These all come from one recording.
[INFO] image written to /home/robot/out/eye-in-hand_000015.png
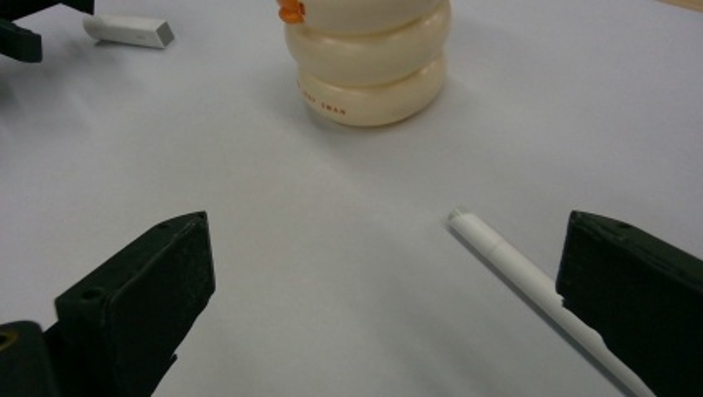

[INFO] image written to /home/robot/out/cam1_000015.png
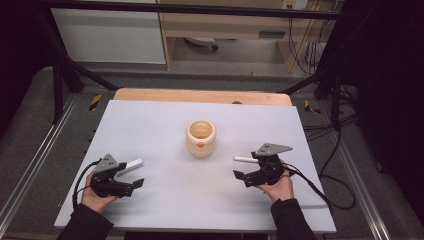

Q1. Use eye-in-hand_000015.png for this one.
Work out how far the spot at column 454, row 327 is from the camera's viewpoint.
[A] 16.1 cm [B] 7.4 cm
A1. A

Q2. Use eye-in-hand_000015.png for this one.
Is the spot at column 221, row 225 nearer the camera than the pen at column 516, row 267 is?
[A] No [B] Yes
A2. A

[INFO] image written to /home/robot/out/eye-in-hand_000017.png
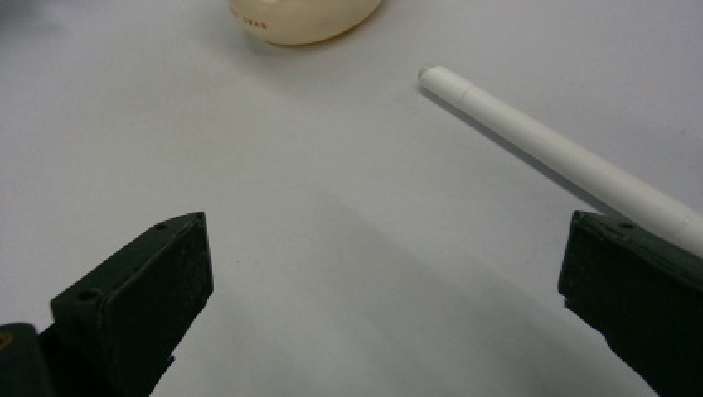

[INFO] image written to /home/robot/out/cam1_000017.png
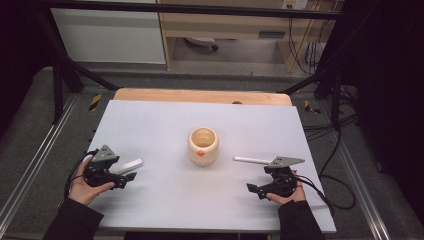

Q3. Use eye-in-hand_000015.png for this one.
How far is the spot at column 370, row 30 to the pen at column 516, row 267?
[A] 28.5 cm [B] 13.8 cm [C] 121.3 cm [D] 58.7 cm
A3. B

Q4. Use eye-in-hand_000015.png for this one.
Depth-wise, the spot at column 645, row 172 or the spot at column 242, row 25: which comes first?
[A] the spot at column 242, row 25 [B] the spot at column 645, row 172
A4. B

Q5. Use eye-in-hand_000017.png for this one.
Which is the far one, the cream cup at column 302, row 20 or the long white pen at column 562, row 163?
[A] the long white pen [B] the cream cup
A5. B

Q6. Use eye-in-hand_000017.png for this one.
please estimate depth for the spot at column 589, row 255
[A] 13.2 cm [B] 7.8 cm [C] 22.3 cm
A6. B

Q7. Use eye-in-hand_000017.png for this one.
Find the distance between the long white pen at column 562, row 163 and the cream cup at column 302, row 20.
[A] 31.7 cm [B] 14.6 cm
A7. B

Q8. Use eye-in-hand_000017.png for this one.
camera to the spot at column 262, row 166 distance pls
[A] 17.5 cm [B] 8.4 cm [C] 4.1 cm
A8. A

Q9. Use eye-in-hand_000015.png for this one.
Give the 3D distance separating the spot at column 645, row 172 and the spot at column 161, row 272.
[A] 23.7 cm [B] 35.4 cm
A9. A

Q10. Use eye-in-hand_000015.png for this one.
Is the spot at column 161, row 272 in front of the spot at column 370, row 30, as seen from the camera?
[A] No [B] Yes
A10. B

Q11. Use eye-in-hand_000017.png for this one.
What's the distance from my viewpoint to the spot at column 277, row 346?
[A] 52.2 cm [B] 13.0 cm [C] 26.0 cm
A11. B

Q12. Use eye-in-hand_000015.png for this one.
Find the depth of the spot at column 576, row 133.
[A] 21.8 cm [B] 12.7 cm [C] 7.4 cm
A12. A

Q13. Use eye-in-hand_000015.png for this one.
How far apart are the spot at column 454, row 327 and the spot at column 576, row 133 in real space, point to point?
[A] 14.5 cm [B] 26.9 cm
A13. A

